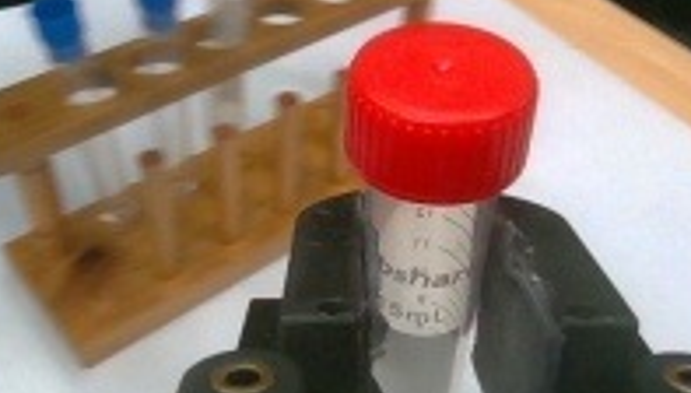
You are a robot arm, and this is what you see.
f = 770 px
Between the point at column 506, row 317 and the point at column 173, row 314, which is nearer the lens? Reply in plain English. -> The point at column 506, row 317 is nearer.
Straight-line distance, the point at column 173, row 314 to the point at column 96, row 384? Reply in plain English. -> roughly 4.0 cm
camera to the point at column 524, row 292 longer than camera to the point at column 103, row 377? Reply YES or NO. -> NO
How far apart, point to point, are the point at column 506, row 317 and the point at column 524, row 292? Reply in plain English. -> 0.7 cm
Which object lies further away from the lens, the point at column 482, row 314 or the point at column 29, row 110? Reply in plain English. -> That would be the point at column 29, row 110.
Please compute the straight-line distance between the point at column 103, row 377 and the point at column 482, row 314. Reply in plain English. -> Straight line: 22.7 cm.
